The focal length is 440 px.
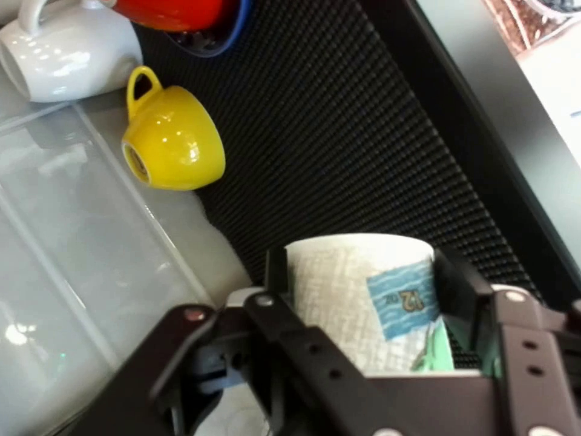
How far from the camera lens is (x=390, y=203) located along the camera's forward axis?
267 mm

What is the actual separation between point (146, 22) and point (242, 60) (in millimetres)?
67

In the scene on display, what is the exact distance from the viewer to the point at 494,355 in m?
0.10

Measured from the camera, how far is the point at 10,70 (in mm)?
387

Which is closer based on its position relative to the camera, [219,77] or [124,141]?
[219,77]

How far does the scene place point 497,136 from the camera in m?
0.20

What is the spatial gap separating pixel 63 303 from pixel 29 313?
2.7cm

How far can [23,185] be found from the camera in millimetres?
410

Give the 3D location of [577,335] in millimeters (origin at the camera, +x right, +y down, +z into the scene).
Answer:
(74, 30, 115)

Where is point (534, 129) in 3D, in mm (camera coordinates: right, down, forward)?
(114, -41, 209)

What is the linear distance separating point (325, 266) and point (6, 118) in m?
0.40

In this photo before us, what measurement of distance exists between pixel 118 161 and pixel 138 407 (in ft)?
1.33

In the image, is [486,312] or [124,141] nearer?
[486,312]

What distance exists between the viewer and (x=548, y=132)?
0.21 m

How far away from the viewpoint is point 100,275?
42.0 cm

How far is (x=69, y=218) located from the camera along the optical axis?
1.375 ft

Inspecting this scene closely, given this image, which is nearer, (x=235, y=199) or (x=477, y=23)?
(x=477, y=23)

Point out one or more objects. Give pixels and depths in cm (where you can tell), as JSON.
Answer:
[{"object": "patterned paper cup", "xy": [338, 309], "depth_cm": 14.4}, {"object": "yellow cup", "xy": [175, 142], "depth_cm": 36.8}, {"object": "white cup", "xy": [69, 57], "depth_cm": 37.8}, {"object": "red cup", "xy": [172, 12]}]
